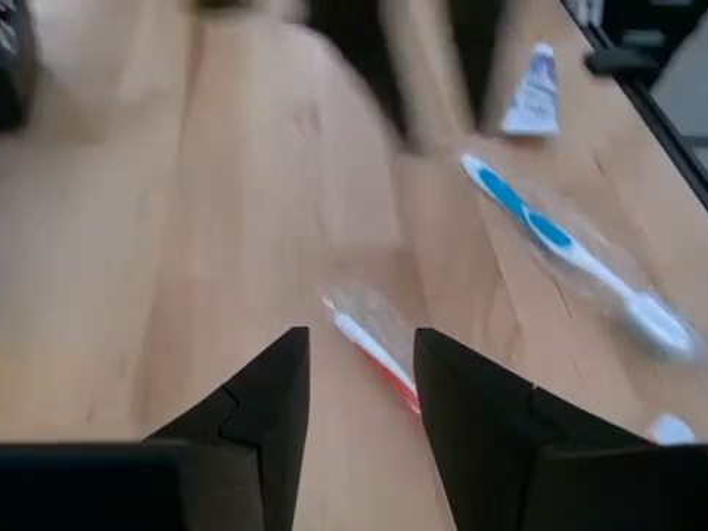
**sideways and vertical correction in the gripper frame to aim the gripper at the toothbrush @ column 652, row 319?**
15.2 cm right, 4.6 cm down.

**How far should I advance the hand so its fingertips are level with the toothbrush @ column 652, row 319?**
Approximately 11.4 cm.

